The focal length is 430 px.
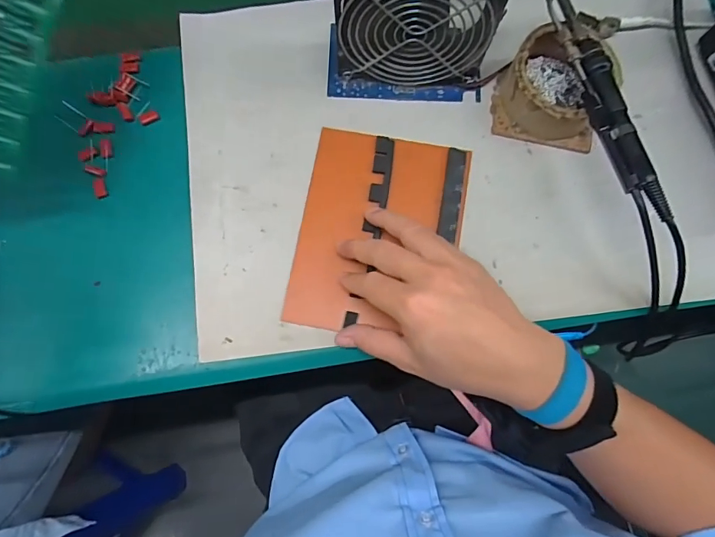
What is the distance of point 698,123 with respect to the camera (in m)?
0.37

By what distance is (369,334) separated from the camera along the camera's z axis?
31.9 centimetres

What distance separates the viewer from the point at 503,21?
0.40 m

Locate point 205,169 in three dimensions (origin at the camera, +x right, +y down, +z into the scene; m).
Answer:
(-0.131, -0.085, 0.368)

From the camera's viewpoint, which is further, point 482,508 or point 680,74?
point 680,74

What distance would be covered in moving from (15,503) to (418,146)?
61.0 centimetres

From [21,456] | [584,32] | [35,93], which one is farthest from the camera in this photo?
[21,456]

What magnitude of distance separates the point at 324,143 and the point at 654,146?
296 mm

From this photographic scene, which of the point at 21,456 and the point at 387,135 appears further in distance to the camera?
the point at 21,456

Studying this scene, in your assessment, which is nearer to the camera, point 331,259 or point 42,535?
point 331,259

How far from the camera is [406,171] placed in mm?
366

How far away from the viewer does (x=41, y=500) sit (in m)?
0.54

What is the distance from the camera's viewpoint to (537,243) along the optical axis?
0.36 m

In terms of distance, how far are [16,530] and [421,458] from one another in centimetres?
49.8

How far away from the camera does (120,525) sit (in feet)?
2.94

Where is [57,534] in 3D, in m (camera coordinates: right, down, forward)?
(-0.386, 0.342, 0.552)

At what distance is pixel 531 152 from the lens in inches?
14.70

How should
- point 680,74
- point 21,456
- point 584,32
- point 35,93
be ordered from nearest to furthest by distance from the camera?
point 35,93 < point 584,32 < point 680,74 < point 21,456

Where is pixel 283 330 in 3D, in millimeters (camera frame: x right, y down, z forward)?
(-59, 49, 340)

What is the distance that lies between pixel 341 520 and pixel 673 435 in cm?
24.7

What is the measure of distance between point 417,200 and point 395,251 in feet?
0.27

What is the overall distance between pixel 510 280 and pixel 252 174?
23.5 centimetres

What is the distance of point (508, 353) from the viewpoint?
0.875 feet
